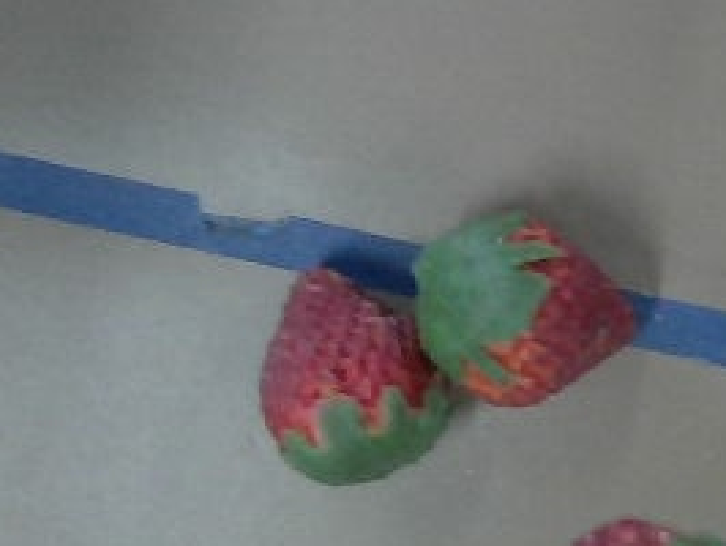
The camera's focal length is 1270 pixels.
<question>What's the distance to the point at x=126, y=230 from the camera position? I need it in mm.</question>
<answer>233 millimetres</answer>
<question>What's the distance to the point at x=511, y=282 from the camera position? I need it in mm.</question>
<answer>193 millimetres</answer>
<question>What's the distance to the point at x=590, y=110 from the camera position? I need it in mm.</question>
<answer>213 millimetres</answer>
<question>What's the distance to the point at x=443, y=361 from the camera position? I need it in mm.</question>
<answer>200 millimetres</answer>
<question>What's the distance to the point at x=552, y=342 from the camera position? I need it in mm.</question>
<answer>194 millimetres</answer>
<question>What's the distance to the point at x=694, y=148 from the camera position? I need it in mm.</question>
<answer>211 millimetres</answer>
